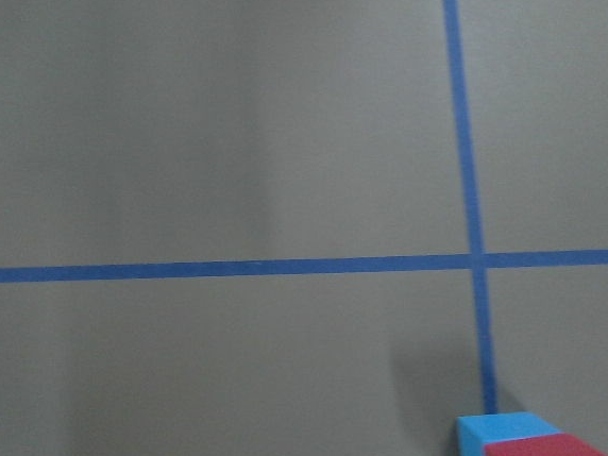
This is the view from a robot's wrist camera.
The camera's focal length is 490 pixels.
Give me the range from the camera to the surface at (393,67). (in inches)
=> ~13 inches.
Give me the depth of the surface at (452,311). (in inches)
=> ~13 inches.
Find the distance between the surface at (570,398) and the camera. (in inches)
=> ~12 inches.
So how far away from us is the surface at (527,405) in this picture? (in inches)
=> ~12 inches.
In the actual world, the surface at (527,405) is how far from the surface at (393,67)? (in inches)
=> ~9 inches.
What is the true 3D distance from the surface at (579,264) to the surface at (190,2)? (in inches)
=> ~13 inches.
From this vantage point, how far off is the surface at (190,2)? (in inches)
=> ~14 inches.
